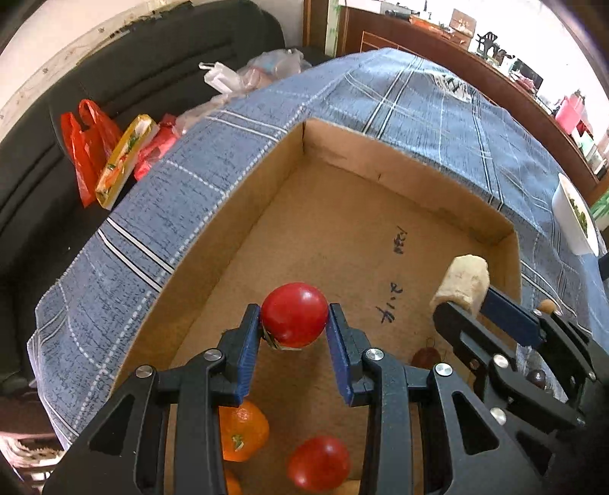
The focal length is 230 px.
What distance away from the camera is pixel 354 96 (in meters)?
0.235

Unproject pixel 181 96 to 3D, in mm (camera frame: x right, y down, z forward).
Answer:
(-411, -566, 659)

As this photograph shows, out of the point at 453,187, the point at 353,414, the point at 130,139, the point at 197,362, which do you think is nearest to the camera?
the point at 197,362

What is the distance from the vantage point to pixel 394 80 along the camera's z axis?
0.260 metres

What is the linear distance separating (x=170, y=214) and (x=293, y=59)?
2.540ft

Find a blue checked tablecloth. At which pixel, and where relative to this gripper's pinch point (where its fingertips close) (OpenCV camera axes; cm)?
(190, 171), offset (-8.2, -9.8, 4.0)

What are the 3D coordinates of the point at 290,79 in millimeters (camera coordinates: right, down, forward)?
(-2, -225, 251)

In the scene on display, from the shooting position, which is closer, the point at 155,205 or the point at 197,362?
the point at 197,362

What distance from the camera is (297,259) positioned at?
15.0 centimetres

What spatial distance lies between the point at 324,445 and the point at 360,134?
0.652ft

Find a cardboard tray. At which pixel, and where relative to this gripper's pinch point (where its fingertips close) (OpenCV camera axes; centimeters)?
(381, 213), offset (6.7, -6.2, 3.7)

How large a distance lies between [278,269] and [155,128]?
63.6 cm

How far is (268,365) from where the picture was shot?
0.397 ft

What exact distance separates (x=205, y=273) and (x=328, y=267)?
0.076 m

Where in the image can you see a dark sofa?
(152, 57)

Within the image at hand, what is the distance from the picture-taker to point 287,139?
0.505 feet

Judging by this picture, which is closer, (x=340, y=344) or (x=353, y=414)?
(x=340, y=344)

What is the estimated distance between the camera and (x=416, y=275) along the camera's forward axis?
5.78 inches

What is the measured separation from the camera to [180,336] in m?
0.121

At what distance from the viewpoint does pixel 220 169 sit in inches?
6.90
